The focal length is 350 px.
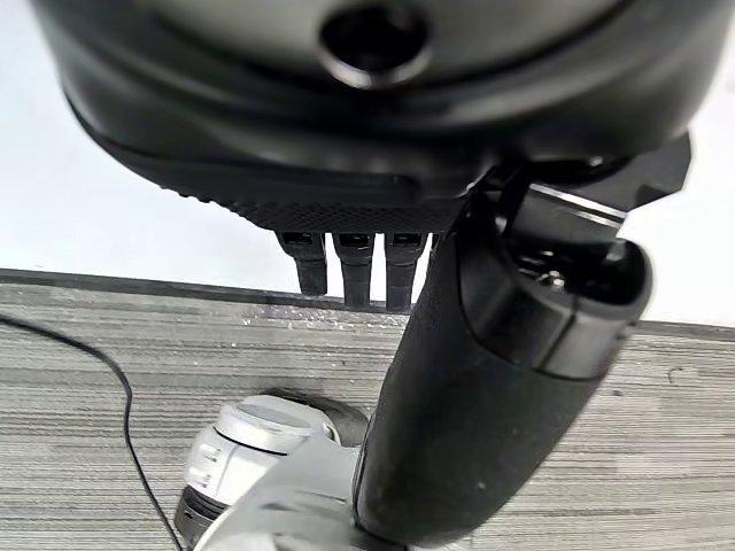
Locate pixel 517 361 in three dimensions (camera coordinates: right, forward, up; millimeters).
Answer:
(24, 62, -13)

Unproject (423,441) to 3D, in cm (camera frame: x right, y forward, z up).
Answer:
(0.9, 7.9, -3.5)

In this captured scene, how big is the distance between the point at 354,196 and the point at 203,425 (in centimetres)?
62.3

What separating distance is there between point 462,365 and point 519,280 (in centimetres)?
2.0

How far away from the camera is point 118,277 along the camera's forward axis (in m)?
0.533

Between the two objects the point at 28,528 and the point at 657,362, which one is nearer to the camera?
the point at 28,528

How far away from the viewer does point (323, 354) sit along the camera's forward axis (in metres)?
0.600

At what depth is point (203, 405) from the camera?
0.565 m

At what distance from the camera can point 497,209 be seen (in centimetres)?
6.2

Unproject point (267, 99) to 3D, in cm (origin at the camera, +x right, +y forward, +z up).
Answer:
(-1.5, 4.6, 2.5)

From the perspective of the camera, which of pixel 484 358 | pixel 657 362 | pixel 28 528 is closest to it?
pixel 484 358

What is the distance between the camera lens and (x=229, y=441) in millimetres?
326

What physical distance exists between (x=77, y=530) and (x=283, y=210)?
0.748 meters

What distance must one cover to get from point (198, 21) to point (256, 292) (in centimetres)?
58.8

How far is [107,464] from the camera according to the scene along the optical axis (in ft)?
1.784

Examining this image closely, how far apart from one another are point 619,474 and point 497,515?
262 mm

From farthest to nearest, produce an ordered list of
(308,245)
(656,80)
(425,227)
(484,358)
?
(308,245) > (425,227) > (484,358) > (656,80)

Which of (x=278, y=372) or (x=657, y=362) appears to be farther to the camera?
(x=657, y=362)

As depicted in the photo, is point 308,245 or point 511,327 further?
point 308,245

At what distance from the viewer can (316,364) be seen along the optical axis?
59.6 cm

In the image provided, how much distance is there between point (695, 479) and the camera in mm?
703

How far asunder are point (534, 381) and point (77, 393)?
2.349 ft

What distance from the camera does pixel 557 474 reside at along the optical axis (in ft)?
2.151
